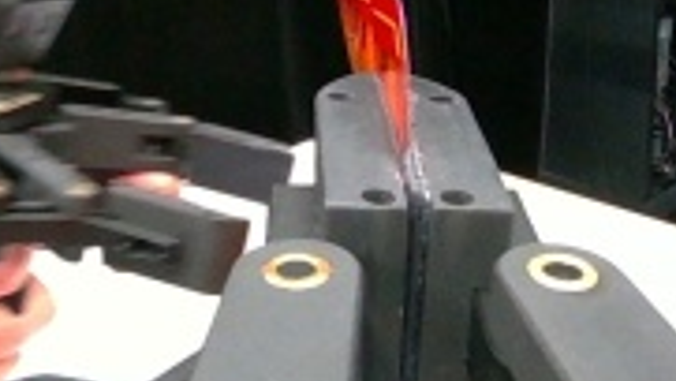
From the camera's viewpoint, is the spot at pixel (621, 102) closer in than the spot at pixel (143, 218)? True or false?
False
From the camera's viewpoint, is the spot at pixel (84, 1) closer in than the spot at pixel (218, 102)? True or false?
True
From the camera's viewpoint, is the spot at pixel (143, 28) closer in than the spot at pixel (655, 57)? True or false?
True
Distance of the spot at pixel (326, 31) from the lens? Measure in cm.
About 165 cm from the camera.
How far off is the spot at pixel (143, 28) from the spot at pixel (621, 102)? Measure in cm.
approx 97 cm
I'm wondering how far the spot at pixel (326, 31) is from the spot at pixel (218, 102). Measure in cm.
Looks like 29 cm.
